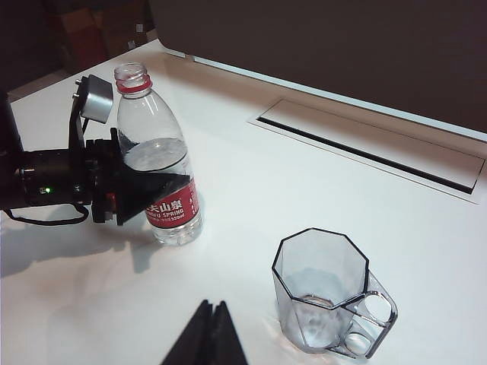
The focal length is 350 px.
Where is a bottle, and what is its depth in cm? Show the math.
Pixel: (153, 146)
Endpoints: (126, 163), (185, 143)
Span in pixels = √((185 - 126)² + (163 - 143)²) = 62 px
Physical span ≈ 6.4 cm
Distance = focal length × physical span / span in pixels = 350 × 6.4 / 62 = 36.1 cm
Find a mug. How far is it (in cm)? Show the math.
Pixel: (329, 293)
Endpoints: (327, 350), (341, 233)
Span in pixels = √((341 - 327)² + (350 - 233)²) = 118 px
Physical span ≈ 11.4 cm
Distance = focal length × physical span / span in pixels = 350 × 11.4 / 118 = 33.8 cm
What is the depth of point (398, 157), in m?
0.563
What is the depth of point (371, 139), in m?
0.603
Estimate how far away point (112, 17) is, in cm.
249.9
